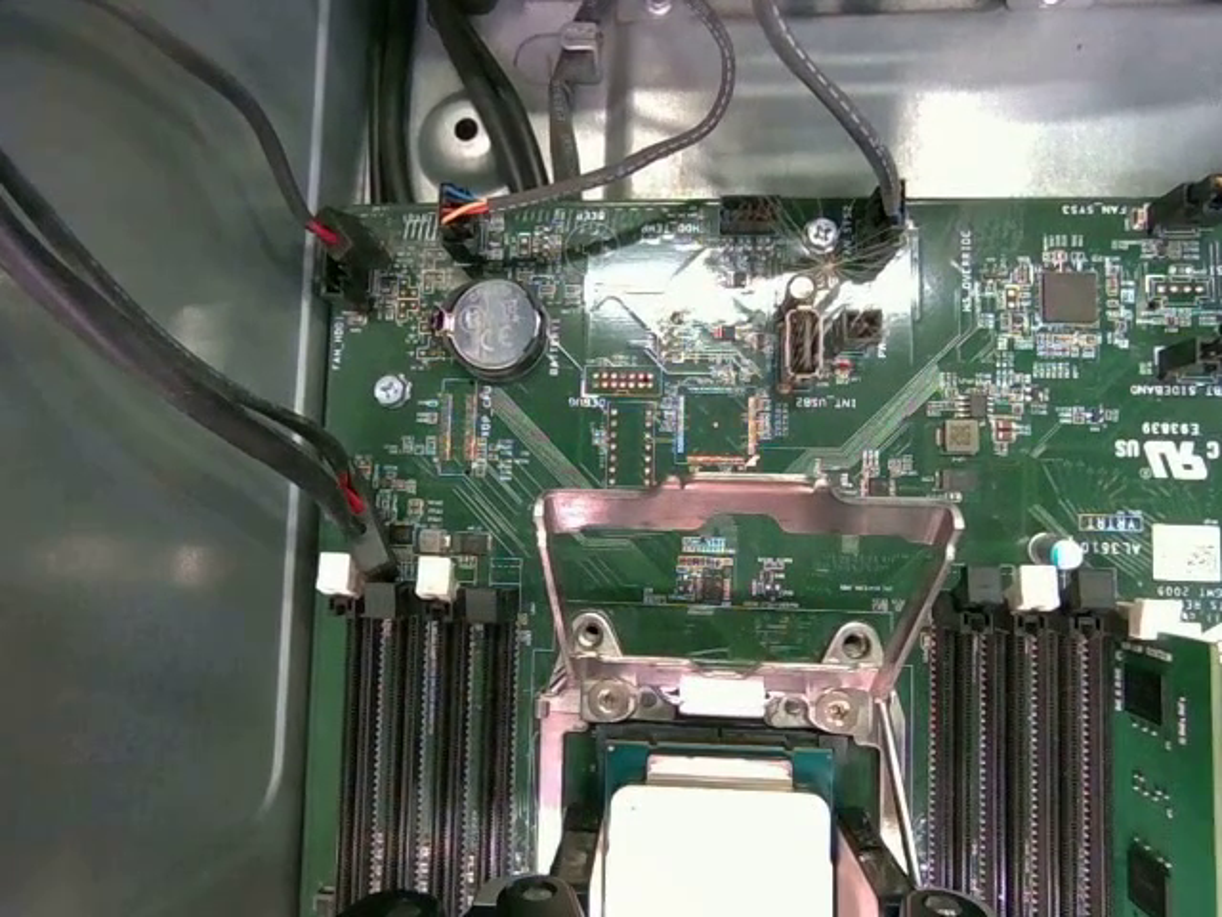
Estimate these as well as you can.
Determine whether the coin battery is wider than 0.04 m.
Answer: No.
